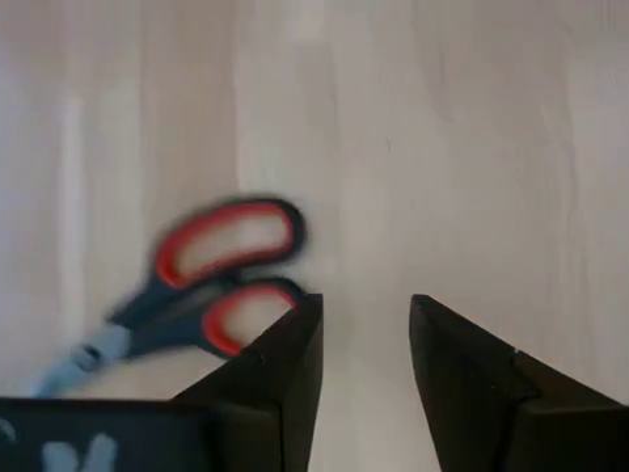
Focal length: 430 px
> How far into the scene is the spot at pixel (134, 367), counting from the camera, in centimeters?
19.3 cm
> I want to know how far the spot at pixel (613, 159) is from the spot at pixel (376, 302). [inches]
4.1 in
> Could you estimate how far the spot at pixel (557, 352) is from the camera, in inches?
6.1 in
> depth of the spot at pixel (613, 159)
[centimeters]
15.6 cm
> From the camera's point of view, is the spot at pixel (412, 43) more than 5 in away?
Yep
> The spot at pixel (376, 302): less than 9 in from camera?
Yep
